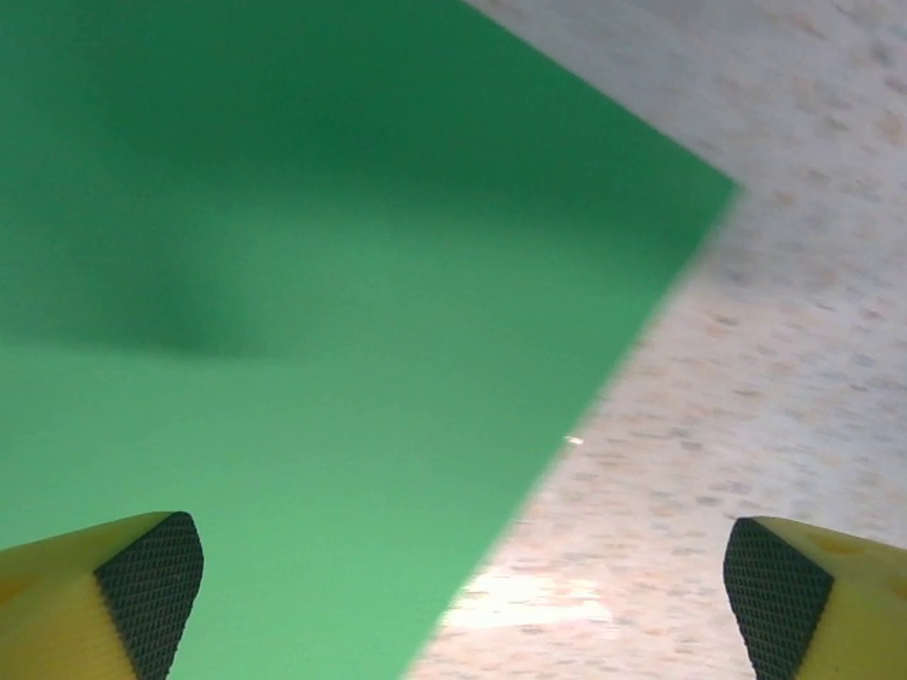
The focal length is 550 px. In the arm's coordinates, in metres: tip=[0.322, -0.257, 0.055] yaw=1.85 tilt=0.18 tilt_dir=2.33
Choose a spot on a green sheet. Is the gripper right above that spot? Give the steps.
Green sheet: pixel (335, 254)
Where the gripper would land: (433, 413)
Error right in the picture ~ -0.020 m
Error up in the picture ~ 0.040 m
Picture right, in the arm's axes = (cos(yaw), sin(yaw)) = (cos(1.85), sin(1.85)) = (-0.276, 0.961)
Picture up, in the arm's axes = (-sin(yaw), cos(yaw)) = (-0.961, -0.276)
Move = error right * picture right + error up * picture up = -0.020 * (-0.276, 0.961) + 0.040 * (-0.961, -0.276) = (-0.033, -0.030) m
Target = tip + move = (0.322, -0.257) + (-0.033, -0.030) = (0.289, -0.287) m
Length of the move = sqrt((-0.033)**2 + (-0.030)**2) = 0.045 m
Lined up (within 0.02 m)? 0.045 >= 0.02, so no
